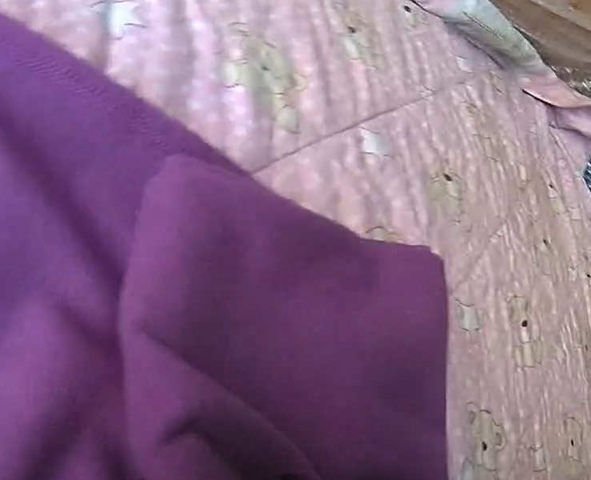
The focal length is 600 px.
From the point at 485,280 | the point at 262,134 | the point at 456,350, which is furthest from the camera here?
the point at 485,280

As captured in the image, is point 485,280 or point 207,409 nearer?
point 207,409

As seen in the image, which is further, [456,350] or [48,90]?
[456,350]

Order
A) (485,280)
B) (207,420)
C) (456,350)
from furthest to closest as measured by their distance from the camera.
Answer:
(485,280)
(456,350)
(207,420)

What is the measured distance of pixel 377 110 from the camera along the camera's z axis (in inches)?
14.48

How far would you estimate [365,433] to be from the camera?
163mm

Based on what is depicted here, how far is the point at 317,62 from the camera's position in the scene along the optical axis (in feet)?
1.099

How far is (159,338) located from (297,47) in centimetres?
23.2

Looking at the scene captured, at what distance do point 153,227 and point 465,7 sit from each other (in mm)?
475

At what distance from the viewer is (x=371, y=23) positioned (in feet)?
1.376

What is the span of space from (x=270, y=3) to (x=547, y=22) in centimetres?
45.9

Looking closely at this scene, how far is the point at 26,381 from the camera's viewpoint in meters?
0.135

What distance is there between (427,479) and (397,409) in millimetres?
25

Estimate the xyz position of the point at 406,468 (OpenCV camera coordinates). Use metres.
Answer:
(0.034, 0.066, 0.167)

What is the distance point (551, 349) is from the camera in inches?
17.91

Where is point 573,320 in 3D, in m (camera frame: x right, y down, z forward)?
(0.268, 0.066, 0.527)

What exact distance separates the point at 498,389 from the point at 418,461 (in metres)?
0.212

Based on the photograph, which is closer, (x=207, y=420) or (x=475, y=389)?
(x=207, y=420)

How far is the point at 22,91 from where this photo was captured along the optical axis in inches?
6.67

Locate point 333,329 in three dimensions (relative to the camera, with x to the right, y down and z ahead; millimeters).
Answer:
(11, 26, 170)

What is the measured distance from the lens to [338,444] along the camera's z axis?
157mm

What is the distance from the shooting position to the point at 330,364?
0.166m

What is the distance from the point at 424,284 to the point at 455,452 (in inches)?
5.93
